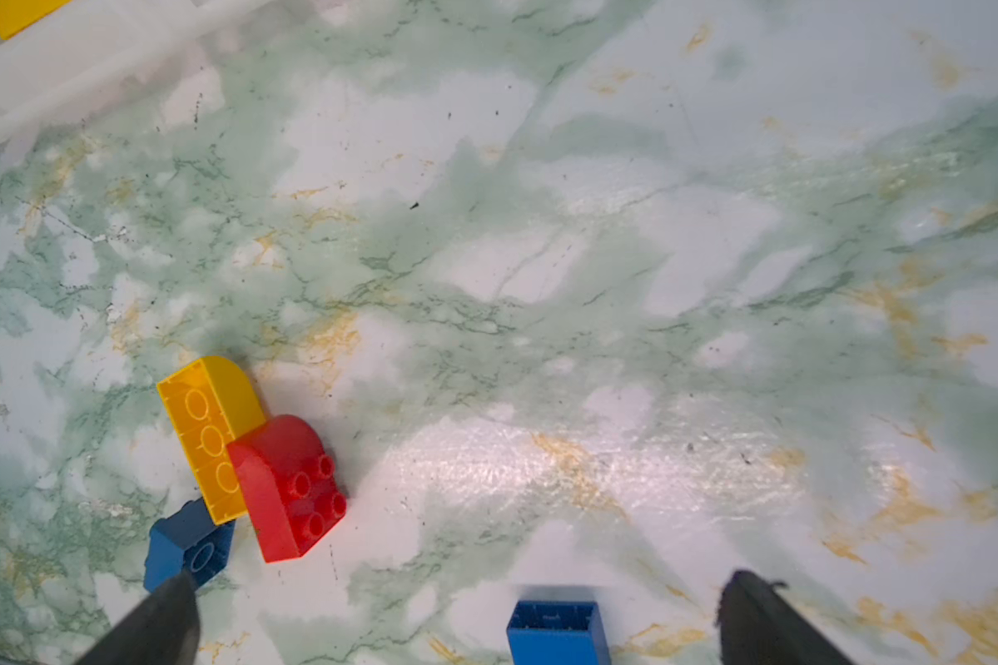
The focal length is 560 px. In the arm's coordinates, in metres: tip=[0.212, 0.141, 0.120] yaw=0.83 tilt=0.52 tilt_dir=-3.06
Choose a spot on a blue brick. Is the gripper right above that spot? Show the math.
Blue brick: at (553, 630)
Spot straight below the gripper: (571, 402)
Error right in the image ≈ -0.003 m
Error up in the image ≈ -0.074 m
Image right, in the arm's axes = (cos(yaw), sin(yaw)) = (cos(0.83), sin(0.83)) = (0.675, 0.738)
Image up, in the arm's axes = (-sin(yaw), cos(yaw)) = (-0.738, 0.675)
Move = error right · image right + error up · image up = -0.003 · (0.675, 0.738) + (-0.074) · (-0.738, 0.675) = (0.053, -0.052) m
Target = tip + move = (0.212, 0.141) + (0.053, -0.052) = (0.265, 0.089) m
Distance to move = √(0.053² + (-0.052)²) = 0.074 m
Lined up (within 0.02 m)? 0.074 ≥ 0.02, so no
